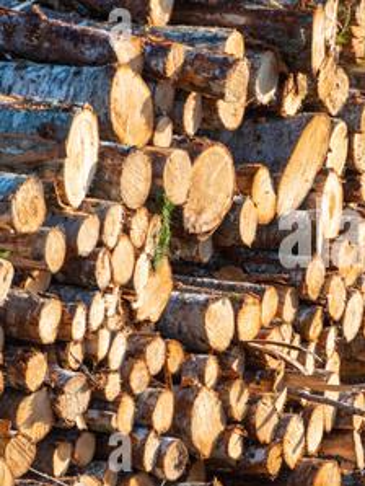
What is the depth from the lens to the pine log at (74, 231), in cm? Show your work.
Edges: (46, 224), (100, 224)
Real size across the view ≈ 15.5 cm
Size in pixels = 100 - 46 = 54 px
Focal length ≈ 2890 px
Depth = focal length × real size / size in pixels = 2890 × 15.5 / 54 = 829.5 cm
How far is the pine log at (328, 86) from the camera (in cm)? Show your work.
Edges: (340, 65), (313, 110)
Real size across the view ≈ 19.2 cm
Size in pixels = √((340 - 313)² + (110 - 65)²) = 52 px
Depth = focal length × real size / size in pixels = 2890 × 19.2 / 52 = 1067.1 cm
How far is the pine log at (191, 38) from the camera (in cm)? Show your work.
Edges: (150, 27), (245, 49)
Real size across the view ≈ 32.0 cm
Size in pixels = √((245 - 150)² + (49 - 27)²) = 98 px
Depth = focal length × real size / size in pixels = 2890 × 32.0 / 98 = 943.7 cm
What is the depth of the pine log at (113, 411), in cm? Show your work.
Edges: (84, 414), (135, 414)
Real size across the view ≈ 15.5 cm
Size in pixels = 135 - 84 = 51 px
Depth = focal length × real size / size in pixels = 2890 × 15.5 / 51 = 878.3 cm
